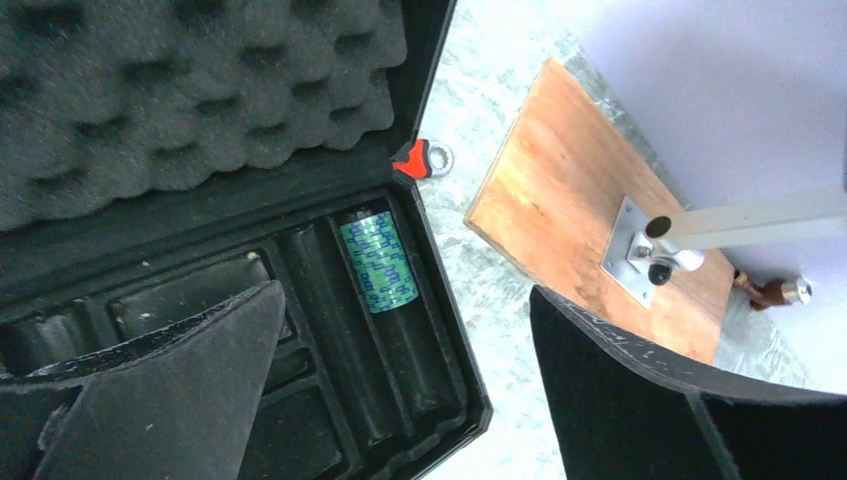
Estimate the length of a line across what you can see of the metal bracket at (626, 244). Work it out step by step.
True size ~ 11.1 cm
Edges: (624, 197), (629, 292)
Size in the image = sqrt((629 - 624)**2 + (292 - 197)**2) = 95 px
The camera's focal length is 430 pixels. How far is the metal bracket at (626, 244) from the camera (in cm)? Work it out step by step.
Depth = focal length * true size / size in the image = 430 * 11.1 / 95 = 50.2 cm
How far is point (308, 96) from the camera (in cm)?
24.8
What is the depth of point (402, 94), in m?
0.28
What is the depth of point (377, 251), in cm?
30.8
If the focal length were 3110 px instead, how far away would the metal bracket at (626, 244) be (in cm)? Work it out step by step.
Depth = focal length * true size / size in the image = 3110 * 11.1 / 95 = 363.4 cm
